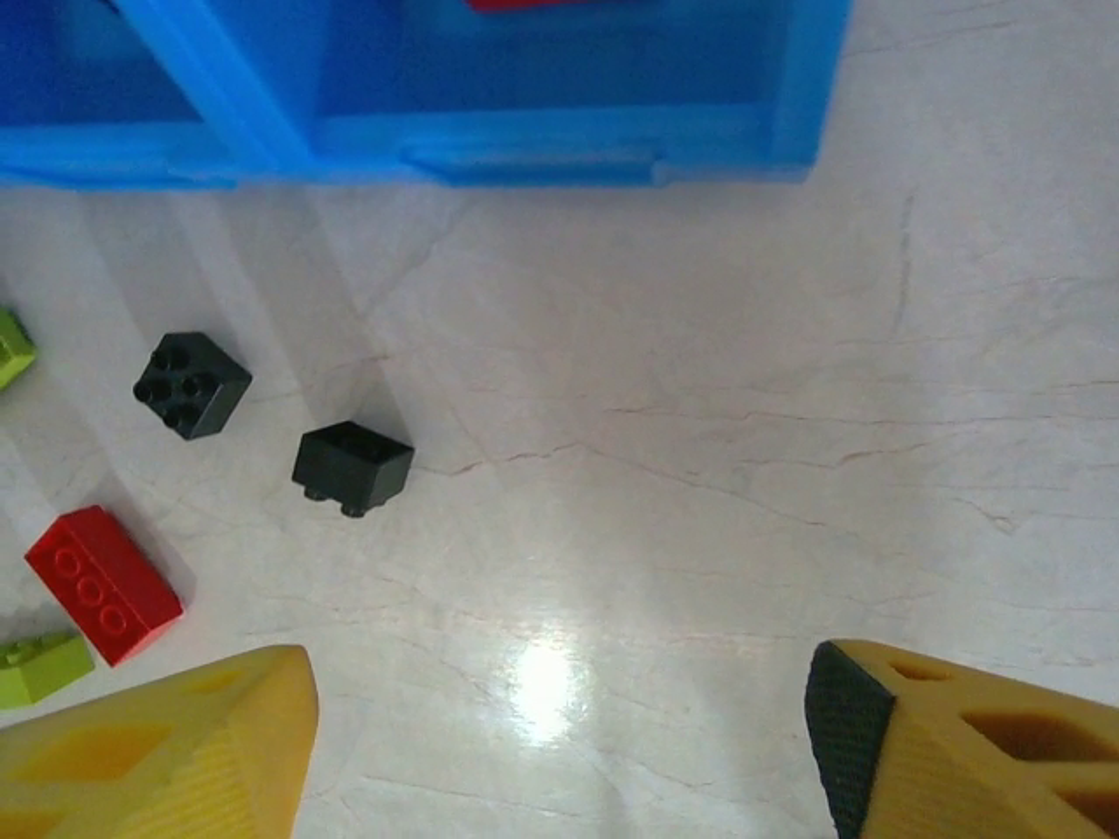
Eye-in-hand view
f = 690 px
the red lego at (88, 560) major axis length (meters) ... 0.07
